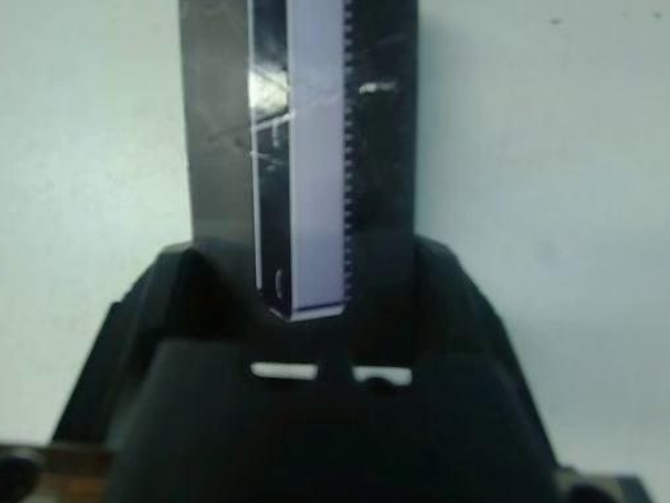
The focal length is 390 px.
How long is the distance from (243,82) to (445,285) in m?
0.064

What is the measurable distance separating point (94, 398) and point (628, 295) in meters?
0.155

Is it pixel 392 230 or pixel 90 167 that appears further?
pixel 90 167

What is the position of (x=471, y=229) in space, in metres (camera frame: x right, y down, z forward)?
(0.045, -0.007, 0.132)

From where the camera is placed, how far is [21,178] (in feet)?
0.406

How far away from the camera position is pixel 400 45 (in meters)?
0.090

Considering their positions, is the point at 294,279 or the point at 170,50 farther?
the point at 170,50

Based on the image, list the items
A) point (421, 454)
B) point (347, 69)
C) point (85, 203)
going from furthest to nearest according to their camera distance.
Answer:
1. point (85, 203)
2. point (347, 69)
3. point (421, 454)

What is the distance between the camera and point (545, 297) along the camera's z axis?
13.3 cm

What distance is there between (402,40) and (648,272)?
0.370 ft

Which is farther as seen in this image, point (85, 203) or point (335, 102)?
point (85, 203)

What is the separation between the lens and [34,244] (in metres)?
0.123

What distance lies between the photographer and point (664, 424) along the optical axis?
0.133m

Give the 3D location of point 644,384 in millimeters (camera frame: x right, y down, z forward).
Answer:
(103, 44, 134)

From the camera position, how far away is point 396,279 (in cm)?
9.2

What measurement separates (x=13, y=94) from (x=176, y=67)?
2.19 inches

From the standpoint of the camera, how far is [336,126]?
0.295 ft

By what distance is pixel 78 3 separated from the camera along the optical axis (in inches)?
5.03

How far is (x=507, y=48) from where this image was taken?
13.6 cm

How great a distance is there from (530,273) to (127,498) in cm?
12.9

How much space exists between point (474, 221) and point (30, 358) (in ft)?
0.508

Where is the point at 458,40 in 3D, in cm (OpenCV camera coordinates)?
(4.0, -6.9, 13.5)

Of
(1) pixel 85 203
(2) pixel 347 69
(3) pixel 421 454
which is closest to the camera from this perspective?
(3) pixel 421 454
